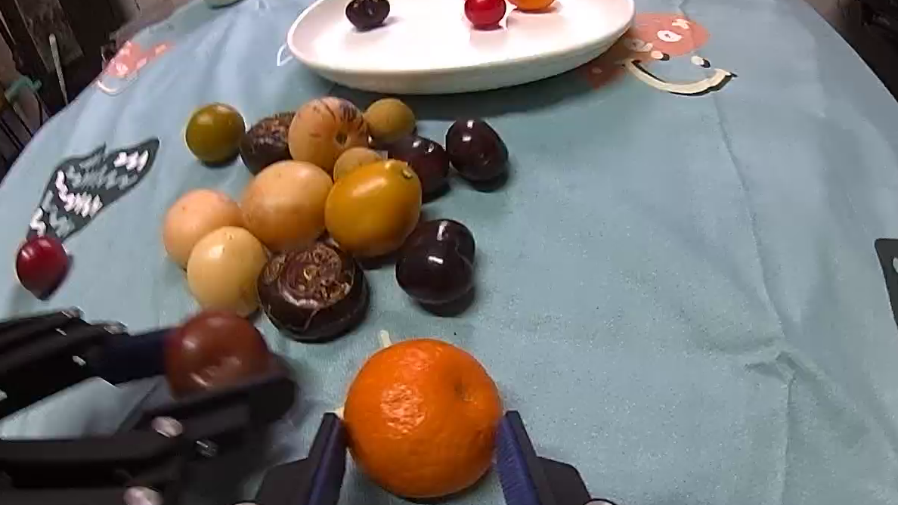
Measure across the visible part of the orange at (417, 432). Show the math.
Real span ≈ 4.4 cm
Endpoints: (404, 496), (438, 341)
Apparent span = √((438 - 404)² + (496 - 341)²) = 159 px
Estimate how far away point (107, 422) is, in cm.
17.2
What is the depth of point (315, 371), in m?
0.171
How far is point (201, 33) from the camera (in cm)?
46.7
